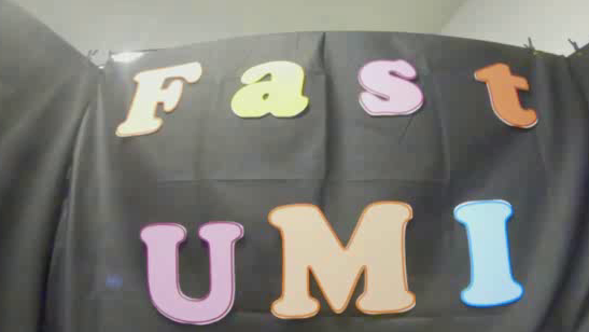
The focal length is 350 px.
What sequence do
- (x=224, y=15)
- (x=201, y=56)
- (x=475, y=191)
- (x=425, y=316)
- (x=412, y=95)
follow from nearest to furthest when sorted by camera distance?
(x=425, y=316) → (x=475, y=191) → (x=412, y=95) → (x=201, y=56) → (x=224, y=15)

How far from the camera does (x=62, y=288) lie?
87.2cm

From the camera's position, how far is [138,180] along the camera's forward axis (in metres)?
1.062

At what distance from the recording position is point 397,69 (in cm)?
109.6

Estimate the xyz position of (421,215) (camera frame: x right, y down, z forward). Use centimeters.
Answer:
(33.4, 13.7, 87.9)

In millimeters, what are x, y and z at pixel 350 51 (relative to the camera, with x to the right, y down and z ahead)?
(186, -466, 1164)

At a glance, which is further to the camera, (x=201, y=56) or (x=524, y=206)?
(x=201, y=56)

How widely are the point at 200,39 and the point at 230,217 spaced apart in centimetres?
158.7

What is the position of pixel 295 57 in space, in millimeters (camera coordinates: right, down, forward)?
(2, -437, 1184)

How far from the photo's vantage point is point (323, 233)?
89.0 cm

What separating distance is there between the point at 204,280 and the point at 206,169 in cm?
37.2

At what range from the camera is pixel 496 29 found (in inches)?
62.37

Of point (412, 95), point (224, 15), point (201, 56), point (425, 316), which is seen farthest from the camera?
point (224, 15)

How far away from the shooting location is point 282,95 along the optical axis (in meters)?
1.112

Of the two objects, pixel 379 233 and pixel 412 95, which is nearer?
pixel 379 233

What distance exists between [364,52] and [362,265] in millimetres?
808

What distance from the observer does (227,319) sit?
83.5 centimetres

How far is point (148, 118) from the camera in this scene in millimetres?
1165

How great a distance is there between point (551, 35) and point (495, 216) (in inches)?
42.76

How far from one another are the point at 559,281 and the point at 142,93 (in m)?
1.520

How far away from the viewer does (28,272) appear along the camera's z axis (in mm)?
814

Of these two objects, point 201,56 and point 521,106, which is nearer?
point 521,106

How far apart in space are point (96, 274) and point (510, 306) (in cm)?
120.3
